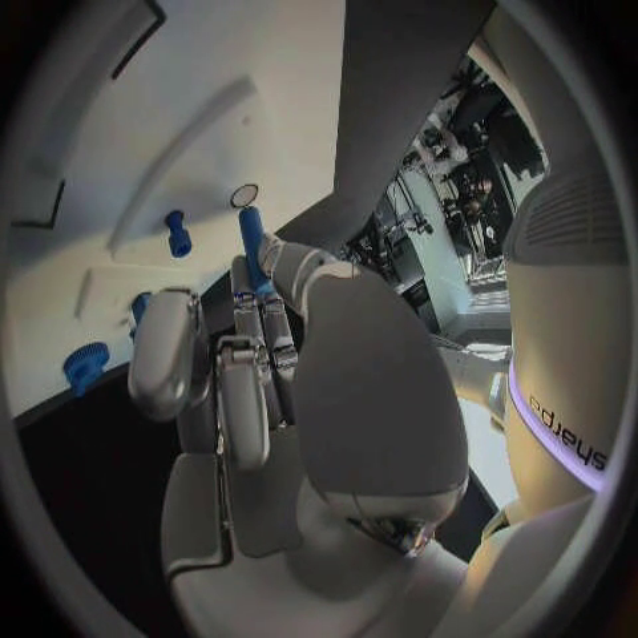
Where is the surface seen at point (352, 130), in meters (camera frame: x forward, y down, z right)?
(0.123, -0.131, 0.034)

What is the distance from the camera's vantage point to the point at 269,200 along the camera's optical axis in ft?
0.472

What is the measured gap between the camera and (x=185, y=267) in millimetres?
140

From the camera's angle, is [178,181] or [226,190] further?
[226,190]

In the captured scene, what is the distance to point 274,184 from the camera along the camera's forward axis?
0.422 ft

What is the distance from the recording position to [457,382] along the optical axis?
1.101 ft

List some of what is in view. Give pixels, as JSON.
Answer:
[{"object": "white curved housing", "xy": [565, 423]}, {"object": "blue peg", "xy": [250, 239]}]

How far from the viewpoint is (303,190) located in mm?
168

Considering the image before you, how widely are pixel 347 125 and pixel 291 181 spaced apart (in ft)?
0.204

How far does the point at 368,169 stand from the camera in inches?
8.10

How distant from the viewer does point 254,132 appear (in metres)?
0.075

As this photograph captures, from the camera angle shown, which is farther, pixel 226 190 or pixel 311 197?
pixel 311 197

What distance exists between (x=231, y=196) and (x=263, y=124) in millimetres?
46

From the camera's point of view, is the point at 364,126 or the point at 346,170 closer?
the point at 364,126

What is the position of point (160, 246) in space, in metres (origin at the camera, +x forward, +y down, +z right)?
(0.094, -0.040, -0.108)

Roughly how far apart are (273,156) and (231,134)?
3.9cm

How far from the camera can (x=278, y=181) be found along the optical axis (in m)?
0.129
